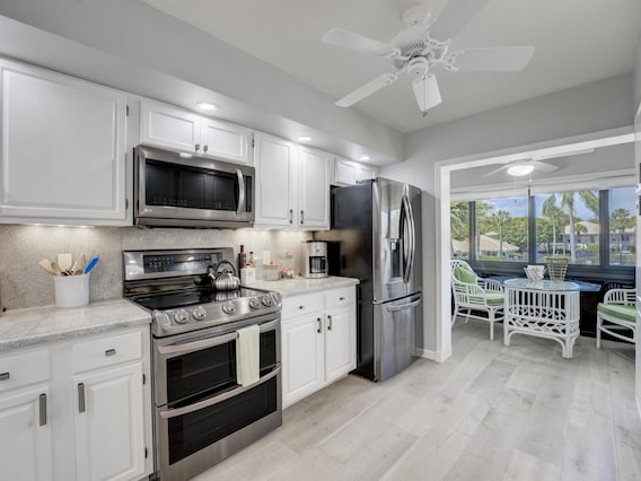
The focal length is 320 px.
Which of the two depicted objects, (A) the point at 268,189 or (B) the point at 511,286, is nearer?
(A) the point at 268,189

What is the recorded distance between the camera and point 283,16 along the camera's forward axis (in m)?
1.80

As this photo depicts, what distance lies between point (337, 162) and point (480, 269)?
3863mm

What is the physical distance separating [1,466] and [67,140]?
1516 millimetres

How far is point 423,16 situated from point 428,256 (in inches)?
97.2

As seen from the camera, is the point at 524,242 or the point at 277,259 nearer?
the point at 277,259

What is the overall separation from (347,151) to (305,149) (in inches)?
20.2

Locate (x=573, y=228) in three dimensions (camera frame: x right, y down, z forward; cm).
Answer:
(376, -18, 487)

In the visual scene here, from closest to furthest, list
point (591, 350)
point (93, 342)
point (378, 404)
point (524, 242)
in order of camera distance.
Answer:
point (93, 342) → point (378, 404) → point (591, 350) → point (524, 242)

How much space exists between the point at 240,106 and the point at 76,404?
1894 millimetres

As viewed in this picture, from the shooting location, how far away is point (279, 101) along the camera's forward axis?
7.60 ft

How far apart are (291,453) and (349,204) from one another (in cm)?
207

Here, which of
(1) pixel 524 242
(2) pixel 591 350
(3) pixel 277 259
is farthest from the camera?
(1) pixel 524 242

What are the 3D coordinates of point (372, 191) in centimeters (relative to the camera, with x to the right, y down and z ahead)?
(47, -45, 292)

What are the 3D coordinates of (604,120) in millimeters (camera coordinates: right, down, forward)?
(2231, -947, 2584)

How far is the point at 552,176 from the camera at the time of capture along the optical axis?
476 centimetres

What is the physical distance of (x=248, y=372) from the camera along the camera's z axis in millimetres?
1966

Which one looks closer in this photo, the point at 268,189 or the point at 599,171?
the point at 268,189

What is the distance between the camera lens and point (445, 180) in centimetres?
357

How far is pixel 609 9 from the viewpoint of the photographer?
1793 millimetres

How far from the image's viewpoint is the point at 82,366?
1.44 meters

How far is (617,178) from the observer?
428cm

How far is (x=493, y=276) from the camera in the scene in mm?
5535
